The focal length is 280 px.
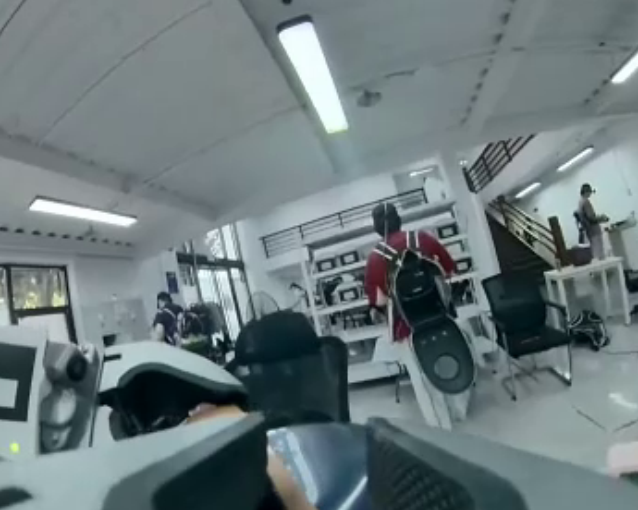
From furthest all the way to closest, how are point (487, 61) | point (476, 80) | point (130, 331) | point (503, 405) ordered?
point (130, 331)
point (476, 80)
point (487, 61)
point (503, 405)

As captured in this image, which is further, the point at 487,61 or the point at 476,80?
the point at 476,80

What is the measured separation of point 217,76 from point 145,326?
3.755m

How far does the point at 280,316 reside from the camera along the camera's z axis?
1106mm

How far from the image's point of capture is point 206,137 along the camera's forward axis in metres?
2.483

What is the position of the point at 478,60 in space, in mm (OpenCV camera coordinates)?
(1448, -1836, 2138)

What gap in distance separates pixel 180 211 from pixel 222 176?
0.932m

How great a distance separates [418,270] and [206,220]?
3.385m

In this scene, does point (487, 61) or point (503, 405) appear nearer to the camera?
point (503, 405)

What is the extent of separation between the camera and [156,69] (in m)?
1.570

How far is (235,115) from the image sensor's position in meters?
2.310

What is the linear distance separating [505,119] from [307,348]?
3.957 m

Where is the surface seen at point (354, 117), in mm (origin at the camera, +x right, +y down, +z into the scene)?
(362, -1446, 2793)

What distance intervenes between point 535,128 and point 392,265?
3350 millimetres

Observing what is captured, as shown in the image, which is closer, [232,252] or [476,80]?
[476,80]

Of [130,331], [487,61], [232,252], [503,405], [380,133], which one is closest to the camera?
[503,405]

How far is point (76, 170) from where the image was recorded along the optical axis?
2.073m

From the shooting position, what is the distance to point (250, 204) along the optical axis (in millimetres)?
3949

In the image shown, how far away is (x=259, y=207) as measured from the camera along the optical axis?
12.940 feet

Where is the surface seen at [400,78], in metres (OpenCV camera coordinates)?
(0.729, -1.620, 2.307)

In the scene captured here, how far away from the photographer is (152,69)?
155.9 centimetres

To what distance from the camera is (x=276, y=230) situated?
15.729 feet

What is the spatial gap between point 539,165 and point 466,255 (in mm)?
2721
